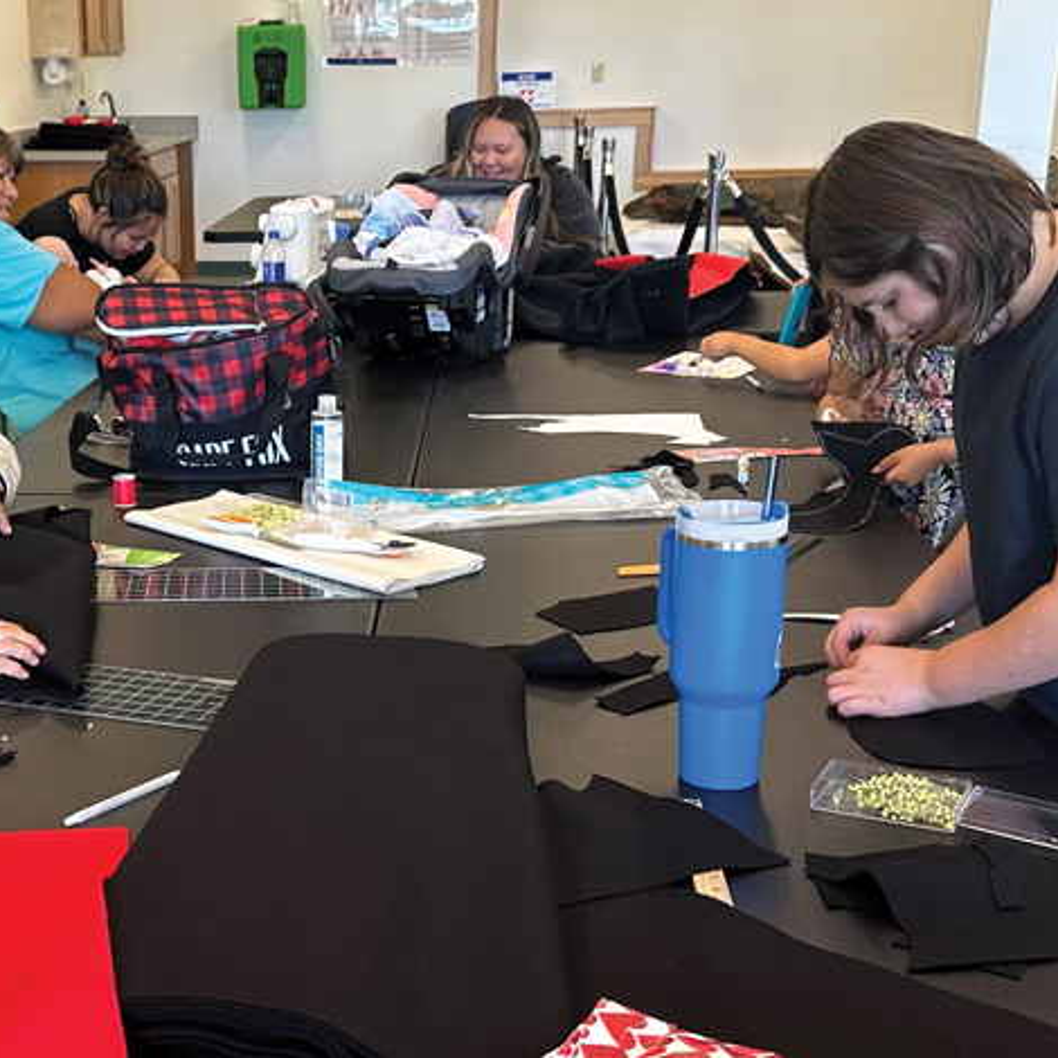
[request] gripper aperture needed for the blue insulated tumbler seen at column 723, row 633, in feet? Format: JSON
[reply] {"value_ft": 0.3}
[request] The red and black plaid bag seen at column 210, row 379 width, in feet? Format: JSON
[reply] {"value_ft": 1.2}
[request] Please, the length of the black duffel bag seen at column 629, row 296, in feet? Format: JSON
[reply] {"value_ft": 1.5}
[request] Which is nearer to the camera, would you say: the blue insulated tumbler seen at column 723, row 633 or the red and black plaid bag seen at column 210, row 379? Format: JSON
[reply] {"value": "blue insulated tumbler"}
